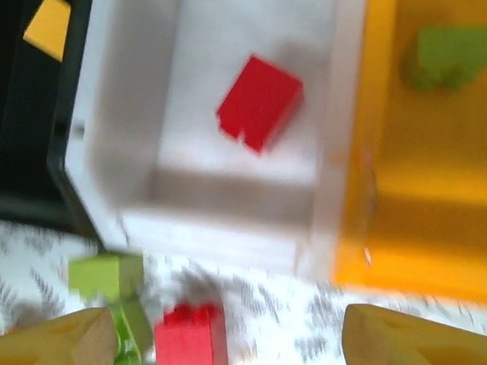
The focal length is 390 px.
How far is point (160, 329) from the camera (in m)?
0.204
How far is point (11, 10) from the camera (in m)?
0.268
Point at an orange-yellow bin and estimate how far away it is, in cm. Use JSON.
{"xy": [442, 206], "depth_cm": 20.4}
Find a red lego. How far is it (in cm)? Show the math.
Position in the image: (264, 99)
Edge pixels: (238, 140), (281, 70)
Size in the image = √((281 - 238)² + (140 - 70)²) = 82 px
Actual size ≈ 4.3 cm
Depth = focal length × actual size / size in the image = 390 × 4.3 / 82 = 20.5 cm
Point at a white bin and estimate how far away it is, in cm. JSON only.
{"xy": [184, 7], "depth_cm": 24.8}
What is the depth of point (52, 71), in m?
0.268
